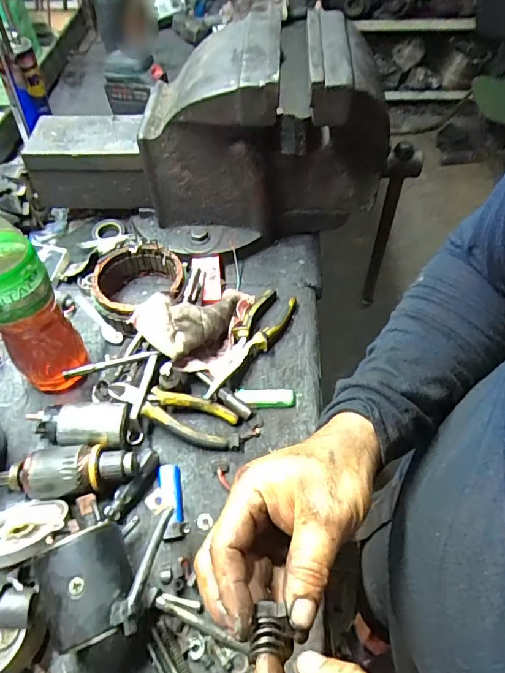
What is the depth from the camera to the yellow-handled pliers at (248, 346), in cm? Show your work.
Edge pixels: (294, 296), (205, 398)
Real size across the view ≈ 18.2 cm
Size in pixels = √((294 - 205)² + (398 - 296)²) = 135 px
Focal length ≈ 470 px
Distance from the camera = focal length × real size / size in pixels = 470 × 18.2 / 135 = 63.4 cm
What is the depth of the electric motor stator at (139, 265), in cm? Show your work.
Edge pixels: (94, 298), (179, 258)
Real size across the view ≈ 13.6 cm
Size in pixels = √((179 - 94)² + (298 - 258)²) = 94 px
Distance from the camera = focal length × real size / size in pixels = 470 × 13.6 / 94 = 68.0 cm
